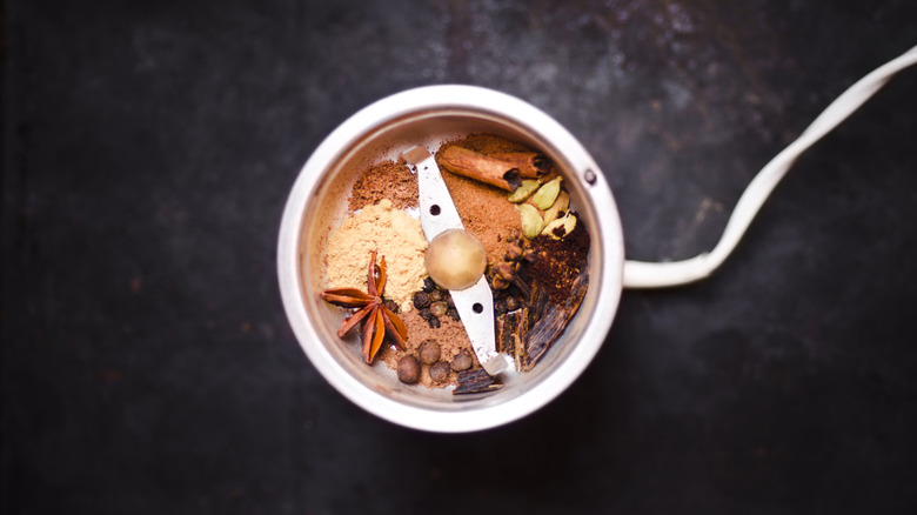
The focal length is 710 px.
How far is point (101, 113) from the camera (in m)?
0.26
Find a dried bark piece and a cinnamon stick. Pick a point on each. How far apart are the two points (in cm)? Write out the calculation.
Dried bark piece: pixel (550, 319), depth ≈ 19.2 cm
Cinnamon stick: pixel (480, 167), depth ≈ 19.1 cm
Offset in the image plane ≈ 4.5 cm
Depth offset = 19.2 − 19.1 = 0.1 cm
Total distance = √(offset in the image plane² + depth offset²) = √(4.5² + 0.1²) = 4.5 cm
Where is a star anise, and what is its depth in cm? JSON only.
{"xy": [369, 312], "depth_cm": 19.6}
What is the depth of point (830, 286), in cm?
25.4
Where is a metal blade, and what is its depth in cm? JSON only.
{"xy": [467, 298], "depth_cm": 19.7}
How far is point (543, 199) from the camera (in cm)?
19.1
